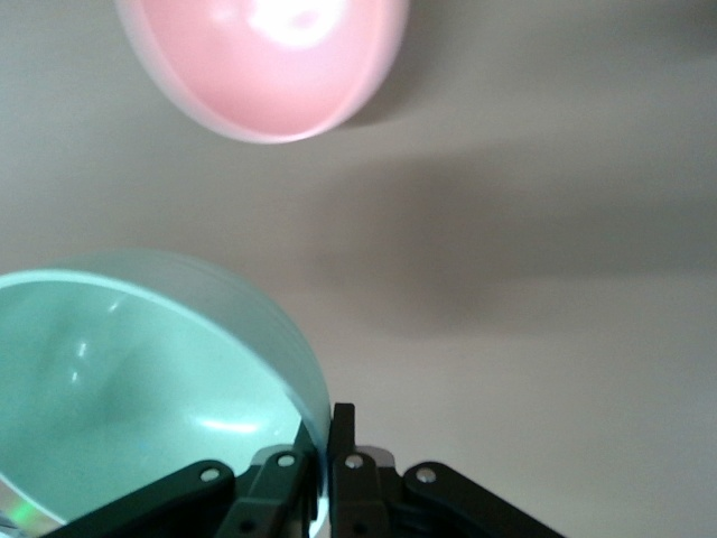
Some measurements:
what is distance of the pink bowl located at <263, 62> to the camera
Answer:
Roughly 24.5 cm.
What depth does the camera see the green bowl located at <133, 380> at?
Answer:
Roughly 17.9 cm.
Camera-to-pixel <254, 174> range?
Answer:
Roughly 30.7 cm.
How far does the camera sit from pixel <646, 139>?
Answer:
Roughly 23.7 cm.
Nearer to camera: pixel <443, 432>, or pixel <124, 414>?
Answer:
Pixel <124, 414>.
